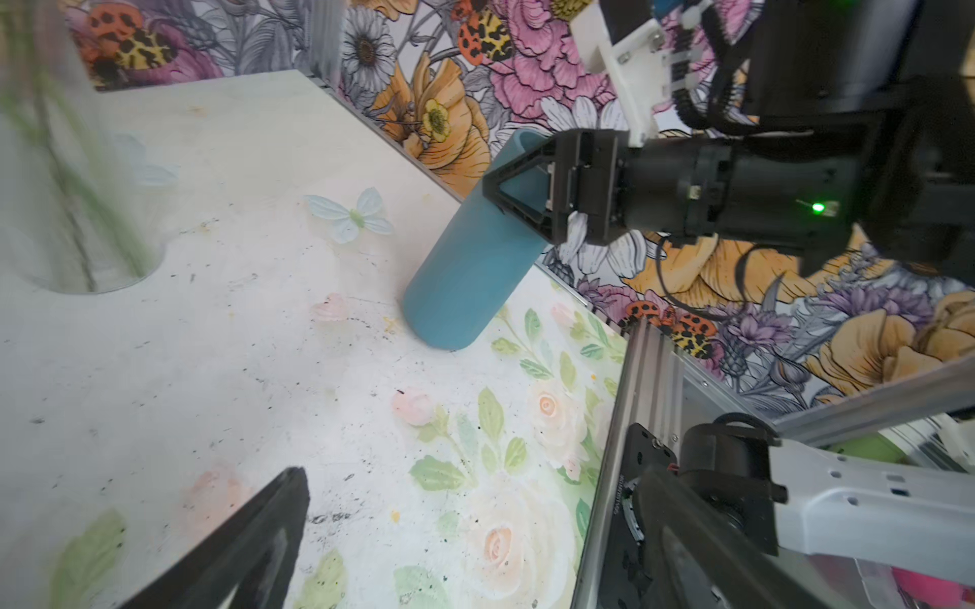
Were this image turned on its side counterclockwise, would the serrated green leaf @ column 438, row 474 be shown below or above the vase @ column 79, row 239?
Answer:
above
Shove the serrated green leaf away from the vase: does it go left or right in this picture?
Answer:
right
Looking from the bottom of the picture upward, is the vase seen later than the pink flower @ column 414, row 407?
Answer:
yes
